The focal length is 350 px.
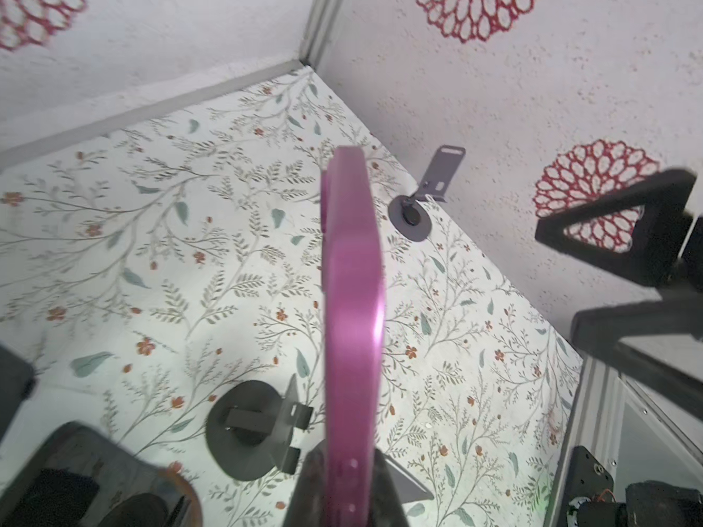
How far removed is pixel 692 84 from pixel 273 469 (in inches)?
24.79

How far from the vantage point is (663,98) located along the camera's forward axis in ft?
1.480

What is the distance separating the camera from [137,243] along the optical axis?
0.386m

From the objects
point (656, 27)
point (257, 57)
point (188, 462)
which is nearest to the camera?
point (188, 462)

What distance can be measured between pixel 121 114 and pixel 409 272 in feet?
1.439

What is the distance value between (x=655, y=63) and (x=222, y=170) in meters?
0.561

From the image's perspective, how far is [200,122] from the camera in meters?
0.496

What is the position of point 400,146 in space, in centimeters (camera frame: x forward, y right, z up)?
(70.4, 9.5, 21.7)

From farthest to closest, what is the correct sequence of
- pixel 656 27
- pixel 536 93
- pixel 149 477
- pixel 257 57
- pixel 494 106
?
pixel 257 57 > pixel 494 106 > pixel 536 93 > pixel 656 27 > pixel 149 477

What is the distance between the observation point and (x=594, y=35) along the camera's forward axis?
1.510 ft

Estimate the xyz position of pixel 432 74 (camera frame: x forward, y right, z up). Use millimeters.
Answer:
(603, 136, 300)

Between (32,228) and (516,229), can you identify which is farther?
(516,229)

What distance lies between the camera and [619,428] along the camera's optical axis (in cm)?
58.7

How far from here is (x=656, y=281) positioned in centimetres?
22.0

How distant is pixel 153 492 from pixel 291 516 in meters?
0.217

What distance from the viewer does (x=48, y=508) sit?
0.479ft

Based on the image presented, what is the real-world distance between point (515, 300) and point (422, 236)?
0.201 metres

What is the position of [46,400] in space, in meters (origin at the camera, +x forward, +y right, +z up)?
(0.291, -0.255, -0.108)

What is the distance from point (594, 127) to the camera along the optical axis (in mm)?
507

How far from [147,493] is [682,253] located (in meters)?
0.349

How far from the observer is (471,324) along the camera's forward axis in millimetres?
549

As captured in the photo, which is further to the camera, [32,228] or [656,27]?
[656,27]
